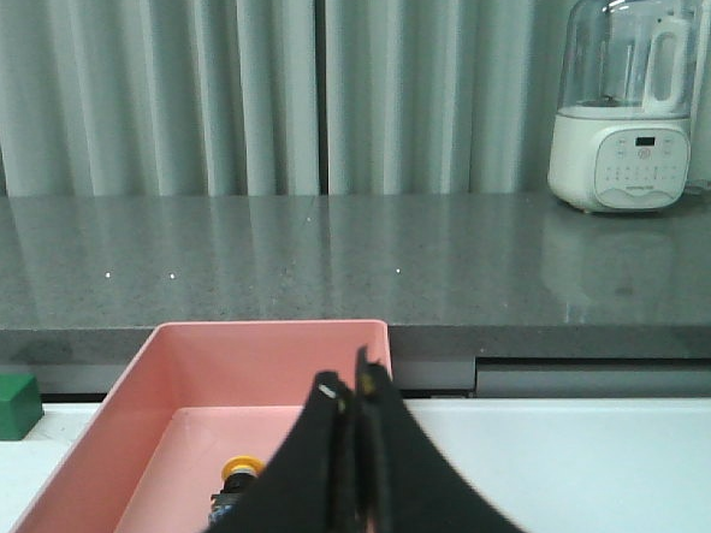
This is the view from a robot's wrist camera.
**The surface at (181, 81) closer than 50 centimeters to the lens?**
No.

**What distance is the button at (240, 475) from the camera at (centimeters)?**
49.4

**Does the bin at (118, 448) or the white blender at (622, 104) sit farther from the camera?**
white blender

**Between the button at (240, 475) and the bin at (118, 448), what's the distance (centimeters)?**
10.5

**In this picture, how far from the camera is the surface at (674, 213) (centimeters)?**
103.7

**From the camera, how far is the surface at (66, 86) (centimeters)?**
118.6

**Please tell me the depth of the surface at (541, 30) as seen from the camera. Answer in centimeters.**
114.3

